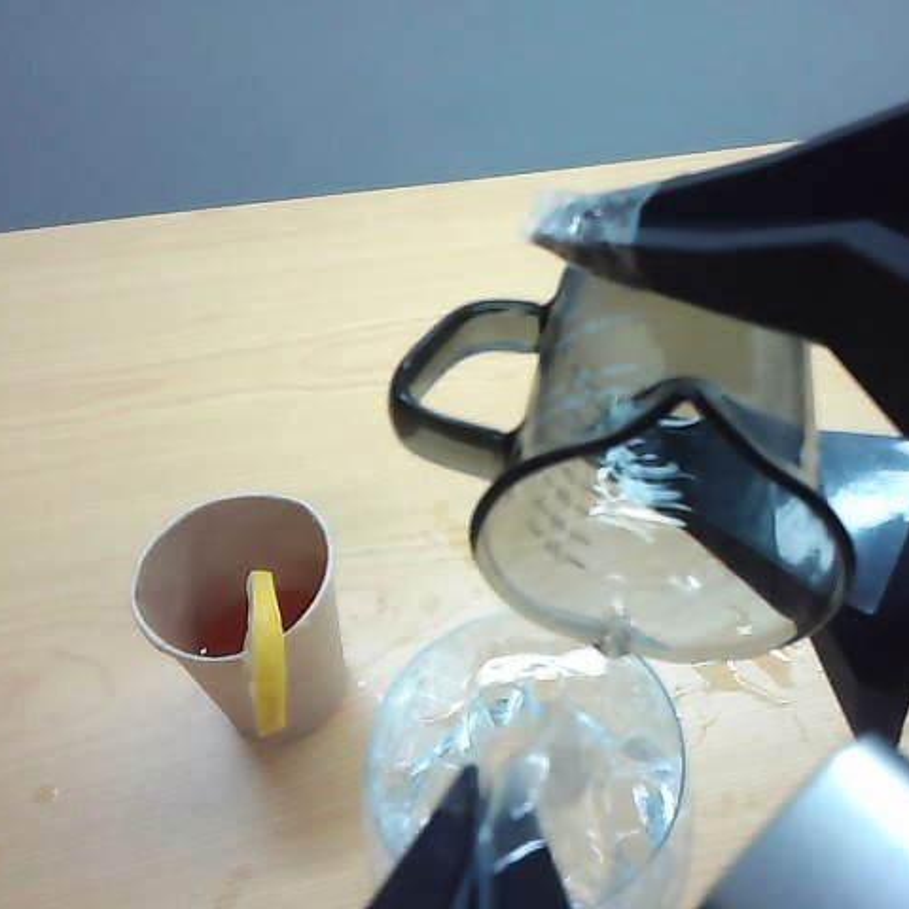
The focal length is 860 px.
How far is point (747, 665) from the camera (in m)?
0.408
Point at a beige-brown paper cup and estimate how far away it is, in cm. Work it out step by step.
Location: (190, 576)
Opposite edges: (223, 501), (250, 736)
Size in pixels = √((250 − 223)² + (736 − 501)²) = 237 px
Real size ≈ 10.3 cm
Distance from the camera = focal length × real size / size in pixels = 860 × 10.3 / 237 = 37.4 cm
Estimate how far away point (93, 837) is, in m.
0.349
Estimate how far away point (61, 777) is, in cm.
36.4
